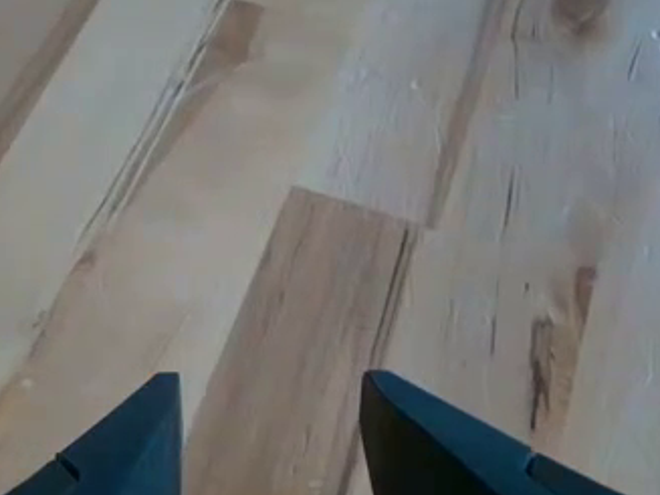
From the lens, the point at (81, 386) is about 6 inches away.
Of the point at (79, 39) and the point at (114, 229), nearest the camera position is the point at (114, 229).
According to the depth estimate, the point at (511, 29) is 9 inches from the camera.
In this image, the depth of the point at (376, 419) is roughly 4 inches.
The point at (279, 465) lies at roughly 6 inches from the camera.
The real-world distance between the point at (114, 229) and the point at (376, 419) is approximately 5 inches.
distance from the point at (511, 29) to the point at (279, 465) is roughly 6 inches
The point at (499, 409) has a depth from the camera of 7 inches.
